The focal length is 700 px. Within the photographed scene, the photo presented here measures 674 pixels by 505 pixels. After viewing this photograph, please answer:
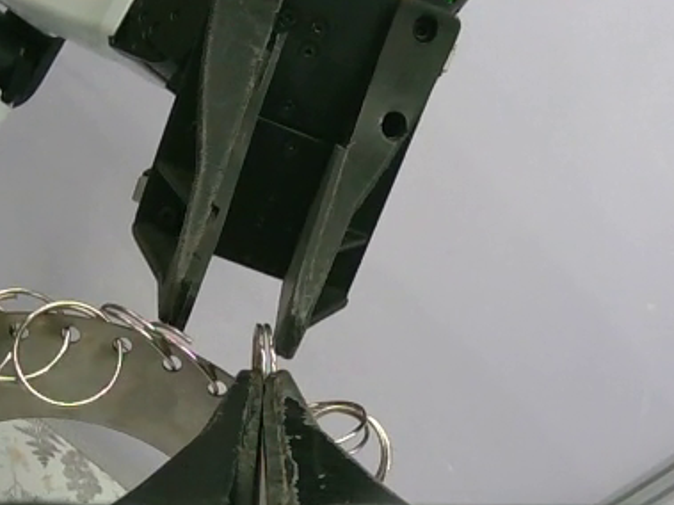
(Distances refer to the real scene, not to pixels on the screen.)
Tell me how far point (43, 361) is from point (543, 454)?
83.7cm

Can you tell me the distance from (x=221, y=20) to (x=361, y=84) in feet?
0.163

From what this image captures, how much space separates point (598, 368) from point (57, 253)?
63.9cm

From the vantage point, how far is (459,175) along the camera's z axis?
2.481ft

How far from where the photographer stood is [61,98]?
689 mm

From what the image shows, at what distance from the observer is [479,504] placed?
2.954ft

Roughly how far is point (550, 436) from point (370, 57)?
75.3 cm

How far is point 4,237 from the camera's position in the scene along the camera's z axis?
0.729m

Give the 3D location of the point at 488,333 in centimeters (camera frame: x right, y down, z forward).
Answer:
(17.3, 9.5, 82.1)

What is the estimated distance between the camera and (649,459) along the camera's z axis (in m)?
0.897

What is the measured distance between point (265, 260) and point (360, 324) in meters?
0.569

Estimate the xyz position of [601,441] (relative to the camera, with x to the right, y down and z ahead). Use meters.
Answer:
(0.327, 0.236, 0.882)

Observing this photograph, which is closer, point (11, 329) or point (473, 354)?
point (11, 329)

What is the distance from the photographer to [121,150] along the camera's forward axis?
2.331ft

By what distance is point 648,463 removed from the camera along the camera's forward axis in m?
0.899

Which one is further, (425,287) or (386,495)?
(425,287)

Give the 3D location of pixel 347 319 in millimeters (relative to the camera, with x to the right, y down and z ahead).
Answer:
(11, 77, 800)

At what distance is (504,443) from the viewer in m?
0.873

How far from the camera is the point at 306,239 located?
194mm

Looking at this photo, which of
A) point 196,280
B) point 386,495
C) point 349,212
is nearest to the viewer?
point 386,495

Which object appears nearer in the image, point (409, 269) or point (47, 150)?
point (47, 150)

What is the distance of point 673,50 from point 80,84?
0.590 meters

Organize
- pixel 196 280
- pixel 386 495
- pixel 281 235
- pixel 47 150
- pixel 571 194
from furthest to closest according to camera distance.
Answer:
pixel 571 194 → pixel 47 150 → pixel 281 235 → pixel 196 280 → pixel 386 495
